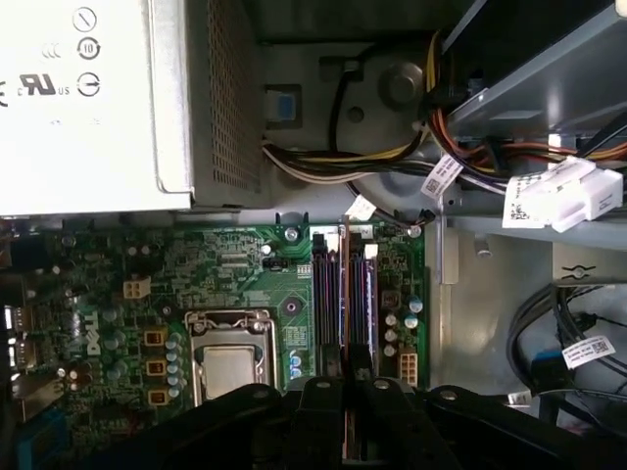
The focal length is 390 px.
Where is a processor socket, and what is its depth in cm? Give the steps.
Position in the image: (233, 342)
Opposite edges: (191, 359), (276, 349)
Span in the image = √((276 − 191)² + (359 − 349)²) = 86 px
Real span ≈ 5.1 cm
Distance from the camera = focal length × real span ÷ span in the image = 390 × 5.1 ÷ 86 = 23.1 cm
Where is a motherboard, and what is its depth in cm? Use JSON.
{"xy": [140, 323], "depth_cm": 23.2}
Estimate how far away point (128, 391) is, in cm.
23.6
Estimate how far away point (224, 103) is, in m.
0.12
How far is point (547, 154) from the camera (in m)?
0.23
